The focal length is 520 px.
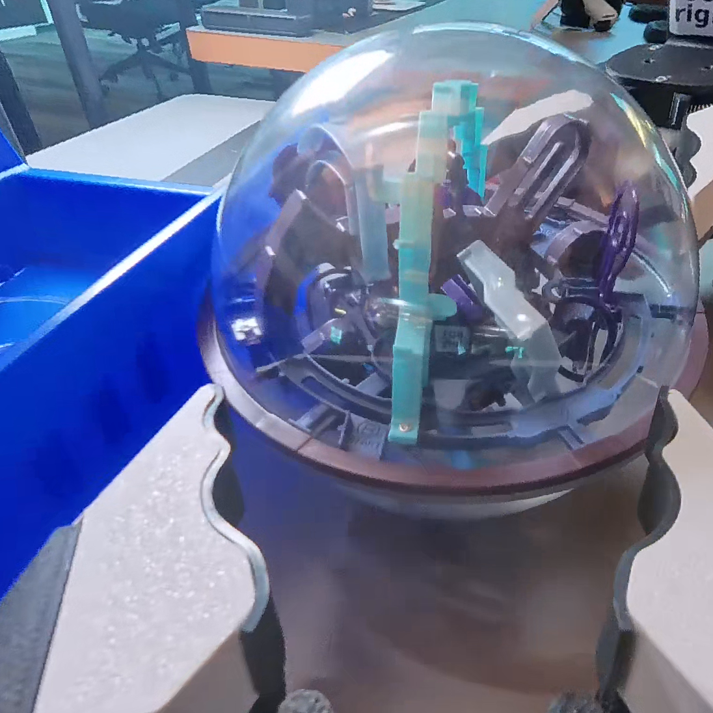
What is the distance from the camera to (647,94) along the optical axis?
26.1 centimetres

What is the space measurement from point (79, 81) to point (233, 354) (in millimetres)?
704

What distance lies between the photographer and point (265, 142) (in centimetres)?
15.1

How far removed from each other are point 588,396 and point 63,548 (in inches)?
4.18

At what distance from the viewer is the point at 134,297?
16.7 centimetres

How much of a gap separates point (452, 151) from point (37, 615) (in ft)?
0.392

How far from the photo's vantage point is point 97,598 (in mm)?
76

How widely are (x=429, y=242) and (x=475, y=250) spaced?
0.012m

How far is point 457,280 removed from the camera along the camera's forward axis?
0.123 m

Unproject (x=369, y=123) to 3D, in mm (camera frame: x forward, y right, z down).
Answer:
(139, 5, -56)

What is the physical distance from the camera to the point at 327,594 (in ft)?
0.593

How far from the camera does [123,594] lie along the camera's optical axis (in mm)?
76

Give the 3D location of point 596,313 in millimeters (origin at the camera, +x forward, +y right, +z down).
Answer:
(122, 59, -10)

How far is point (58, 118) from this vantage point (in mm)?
3542

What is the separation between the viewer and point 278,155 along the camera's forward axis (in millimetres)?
147

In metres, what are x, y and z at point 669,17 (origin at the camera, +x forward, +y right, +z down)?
(0.276, 0.166, -0.176)
